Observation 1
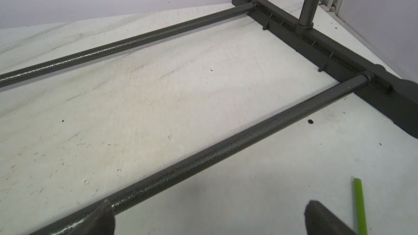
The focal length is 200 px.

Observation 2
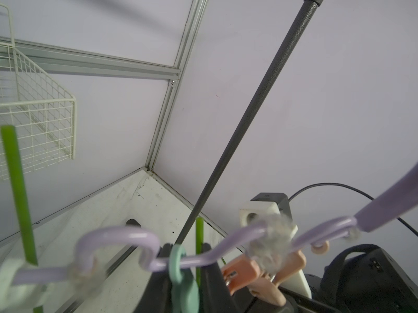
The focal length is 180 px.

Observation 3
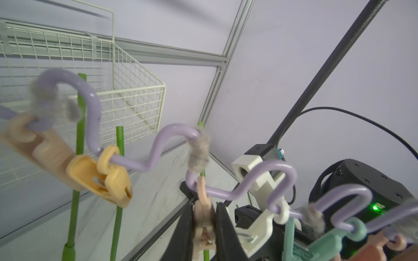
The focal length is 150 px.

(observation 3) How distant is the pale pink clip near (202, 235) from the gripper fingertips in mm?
13
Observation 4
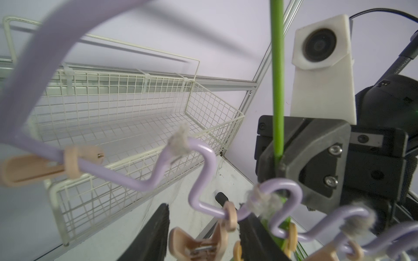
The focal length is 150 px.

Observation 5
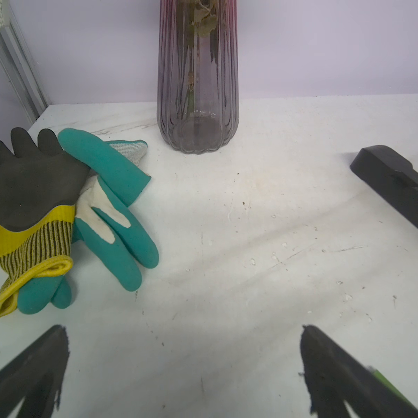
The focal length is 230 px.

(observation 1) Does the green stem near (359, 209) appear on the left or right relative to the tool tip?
right
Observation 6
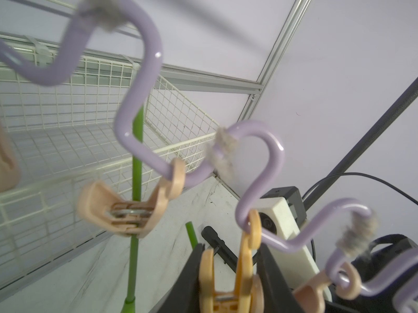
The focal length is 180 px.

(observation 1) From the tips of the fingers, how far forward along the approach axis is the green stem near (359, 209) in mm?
31
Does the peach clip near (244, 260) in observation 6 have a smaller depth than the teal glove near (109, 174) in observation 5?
Yes.
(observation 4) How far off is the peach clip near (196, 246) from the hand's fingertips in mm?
19
